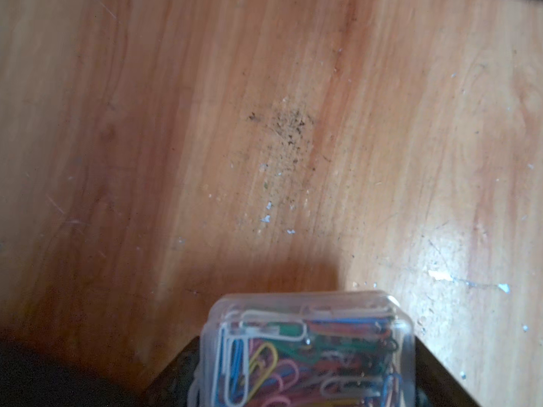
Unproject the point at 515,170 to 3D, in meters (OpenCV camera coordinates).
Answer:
(0.130, -0.016, 0.120)

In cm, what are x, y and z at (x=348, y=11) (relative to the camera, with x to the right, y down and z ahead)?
(4.2, -9.7, 13.4)

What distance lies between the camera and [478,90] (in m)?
0.12

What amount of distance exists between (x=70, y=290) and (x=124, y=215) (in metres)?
0.04

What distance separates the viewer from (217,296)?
132mm

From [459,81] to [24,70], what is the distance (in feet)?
0.75

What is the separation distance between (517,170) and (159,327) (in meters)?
0.20

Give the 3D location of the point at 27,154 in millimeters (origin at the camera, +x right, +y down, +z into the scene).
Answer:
(-122, -23, 147)

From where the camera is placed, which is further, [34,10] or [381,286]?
[34,10]

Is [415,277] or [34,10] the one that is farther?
[34,10]

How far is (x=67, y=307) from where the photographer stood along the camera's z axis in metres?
0.14

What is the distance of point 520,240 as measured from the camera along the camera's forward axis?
11.7 cm

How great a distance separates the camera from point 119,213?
0.461 ft

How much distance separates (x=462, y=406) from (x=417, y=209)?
85mm

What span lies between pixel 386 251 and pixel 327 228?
3.2 cm

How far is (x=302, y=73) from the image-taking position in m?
0.14

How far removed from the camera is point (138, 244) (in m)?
0.14

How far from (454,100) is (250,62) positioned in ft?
0.36

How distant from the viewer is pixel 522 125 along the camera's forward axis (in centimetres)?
12.0

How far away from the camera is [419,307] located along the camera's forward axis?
0.12m

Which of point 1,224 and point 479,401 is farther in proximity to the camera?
point 1,224
